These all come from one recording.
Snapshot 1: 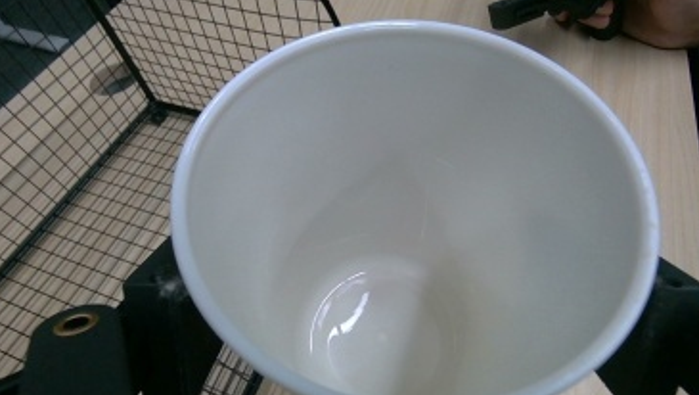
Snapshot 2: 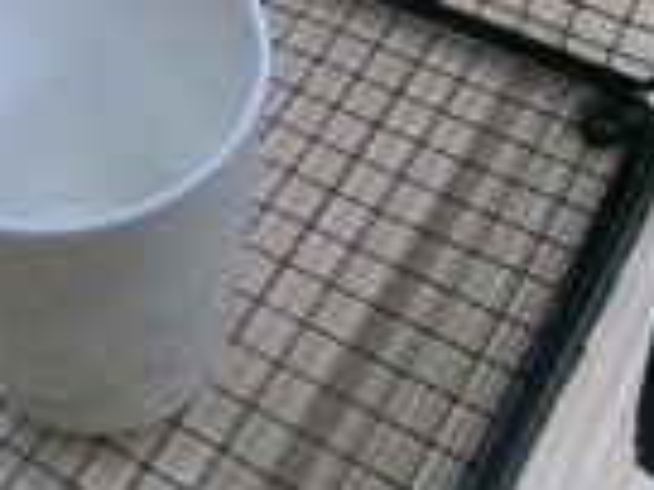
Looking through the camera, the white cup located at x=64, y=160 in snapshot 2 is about 10 in away.
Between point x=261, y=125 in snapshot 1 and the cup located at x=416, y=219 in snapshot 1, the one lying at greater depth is the cup located at x=416, y=219 in snapshot 1.
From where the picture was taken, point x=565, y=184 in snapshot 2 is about 12 in away.
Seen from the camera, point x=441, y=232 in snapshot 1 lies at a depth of 4 in.
